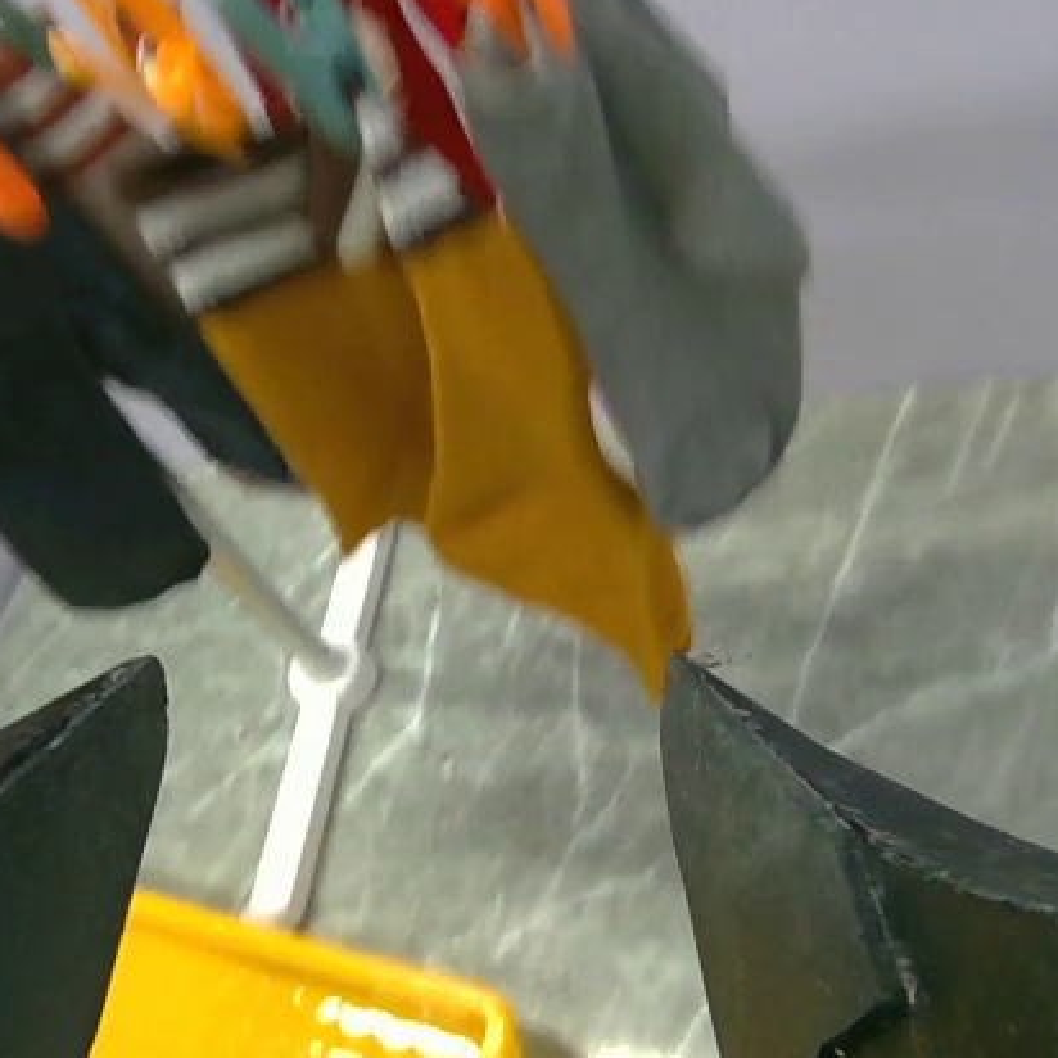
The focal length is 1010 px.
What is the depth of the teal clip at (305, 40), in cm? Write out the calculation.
Actual span ≈ 2.3 cm
Edge pixels: (268, 70), (342, 11)
Apparent span = sqrt((342 - 268)^2 + (70 - 11)^2) = 95 px
Depth = focal length * actual span / apparent span = 1010 * 2.3 / 95 = 24.5 cm
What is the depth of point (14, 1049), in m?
0.098
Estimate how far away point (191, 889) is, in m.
0.678
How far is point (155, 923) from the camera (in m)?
0.627
